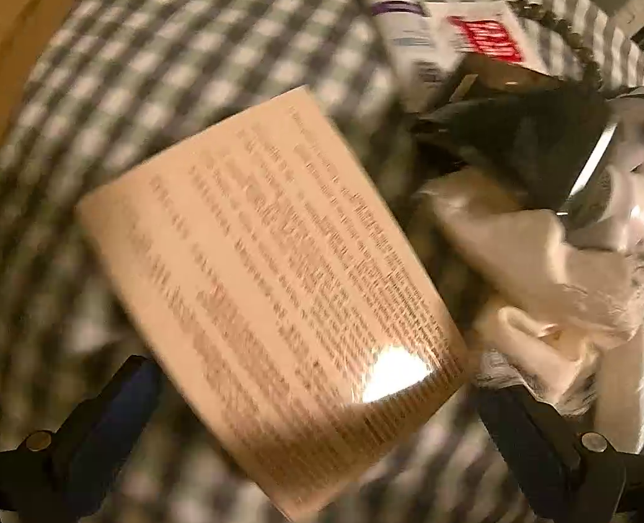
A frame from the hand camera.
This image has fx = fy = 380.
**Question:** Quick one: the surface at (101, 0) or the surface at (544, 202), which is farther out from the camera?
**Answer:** surface at (101, 0)

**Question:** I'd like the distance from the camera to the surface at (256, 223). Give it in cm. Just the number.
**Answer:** 9.2

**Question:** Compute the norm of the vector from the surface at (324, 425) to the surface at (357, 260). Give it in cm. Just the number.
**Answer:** 4.3

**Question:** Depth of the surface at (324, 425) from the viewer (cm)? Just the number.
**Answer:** 9.0

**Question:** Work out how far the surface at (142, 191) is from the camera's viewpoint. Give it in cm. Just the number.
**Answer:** 8.6

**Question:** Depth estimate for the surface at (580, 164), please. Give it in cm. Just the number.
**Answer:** 8.6

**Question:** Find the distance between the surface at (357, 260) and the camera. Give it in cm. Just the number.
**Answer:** 9.7

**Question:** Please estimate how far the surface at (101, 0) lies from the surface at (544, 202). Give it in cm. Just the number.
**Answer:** 20.1

